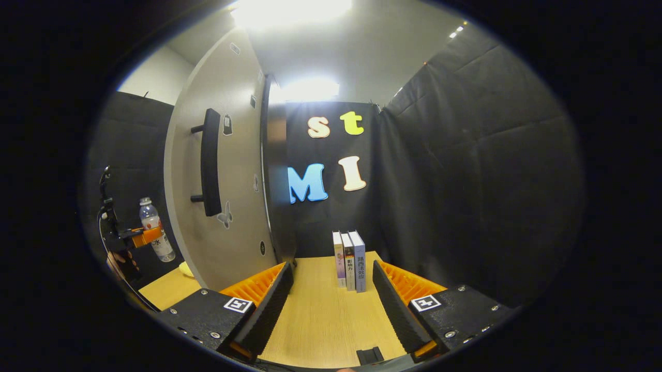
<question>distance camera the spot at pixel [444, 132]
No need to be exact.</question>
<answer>Around 59 centimeters</answer>
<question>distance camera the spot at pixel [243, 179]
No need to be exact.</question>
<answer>Around 32 centimeters</answer>
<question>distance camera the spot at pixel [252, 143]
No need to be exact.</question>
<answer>Around 38 centimeters</answer>
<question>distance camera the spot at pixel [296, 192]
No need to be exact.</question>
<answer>Around 114 centimeters</answer>
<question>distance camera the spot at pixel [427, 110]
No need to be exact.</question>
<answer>Around 67 centimeters</answer>
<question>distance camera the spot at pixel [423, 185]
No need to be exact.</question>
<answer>Around 79 centimeters</answer>
